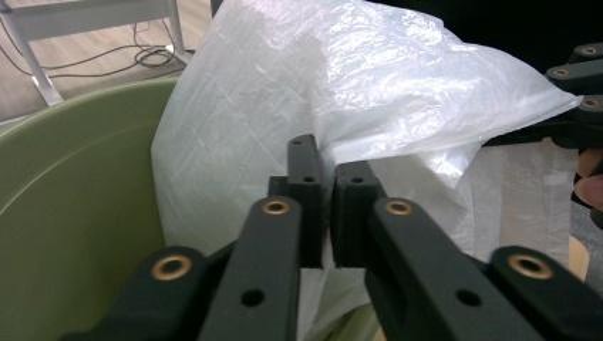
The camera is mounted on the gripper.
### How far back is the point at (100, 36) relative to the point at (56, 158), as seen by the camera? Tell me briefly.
Roughly 6.1ft farther from the camera.

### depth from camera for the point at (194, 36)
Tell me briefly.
7.2ft or so.

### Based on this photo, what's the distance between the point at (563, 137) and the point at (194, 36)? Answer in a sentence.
My estimate is 8.0ft.

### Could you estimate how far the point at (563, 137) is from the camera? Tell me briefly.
Roughly 0.4ft.

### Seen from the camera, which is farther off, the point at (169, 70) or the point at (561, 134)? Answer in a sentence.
The farther one is the point at (169, 70).

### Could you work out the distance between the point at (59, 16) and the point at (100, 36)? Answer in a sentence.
They're about 2.3ft apart.

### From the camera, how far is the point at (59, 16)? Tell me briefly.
Estimated at 4.7ft.

